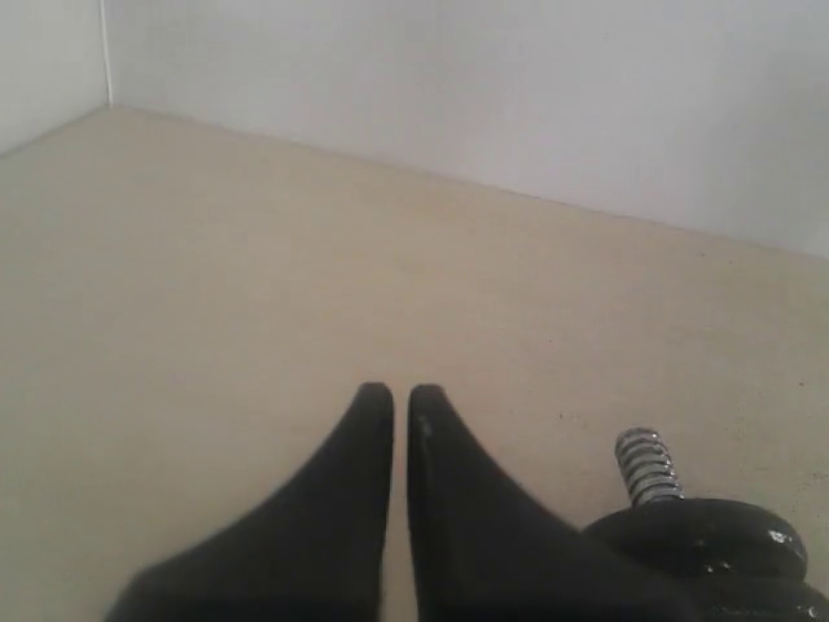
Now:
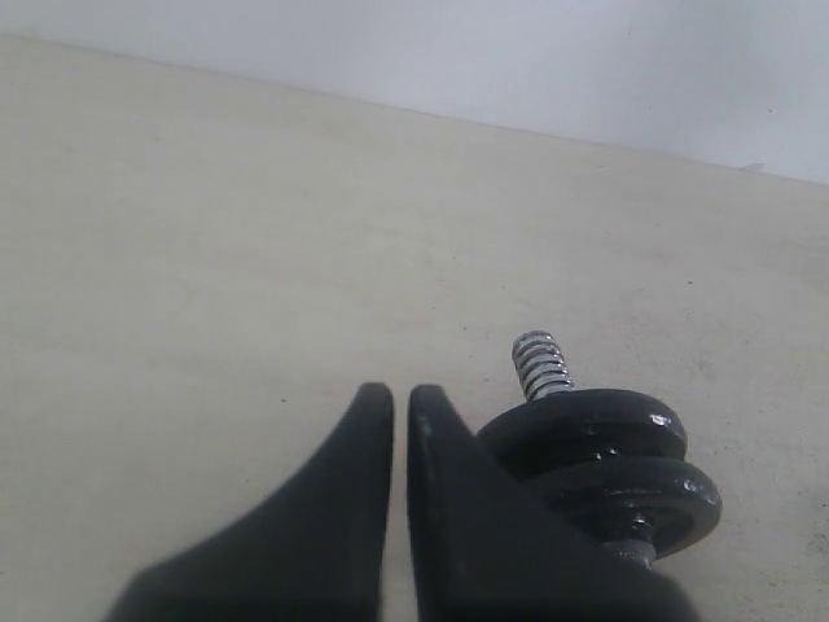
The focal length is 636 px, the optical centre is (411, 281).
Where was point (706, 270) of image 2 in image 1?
[827, 374]
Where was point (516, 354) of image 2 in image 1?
[619, 451]
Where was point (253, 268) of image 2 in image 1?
[357, 340]
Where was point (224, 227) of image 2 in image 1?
[333, 299]
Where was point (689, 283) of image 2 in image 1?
[808, 387]
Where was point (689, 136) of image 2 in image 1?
[807, 232]
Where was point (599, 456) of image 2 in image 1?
[710, 570]
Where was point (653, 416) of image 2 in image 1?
[772, 533]
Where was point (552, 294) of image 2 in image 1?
[656, 388]
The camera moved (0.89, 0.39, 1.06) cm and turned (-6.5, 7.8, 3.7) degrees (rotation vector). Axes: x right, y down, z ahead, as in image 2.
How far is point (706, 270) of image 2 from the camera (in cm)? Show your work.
Match in image 1: (827, 374)
Lens distortion: small
Without the rotation = (827, 374) rotated by (6.5, -7.8, -3.7) degrees = (713, 275)
Parallax in x = 713 - 706 = 7 px, too small to triangulate
Depth by eye ≈ 49.6 cm
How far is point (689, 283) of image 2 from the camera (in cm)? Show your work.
Match in image 1: (808, 387)
Lens distortion: small
Without the rotation = (808, 387) rotated by (6.5, -7.8, -3.7) degrees = (697, 288)
Parallax in x = 697 - 689 = 8 px, too small to triangulate
Depth by eye ≈ 47.9 cm
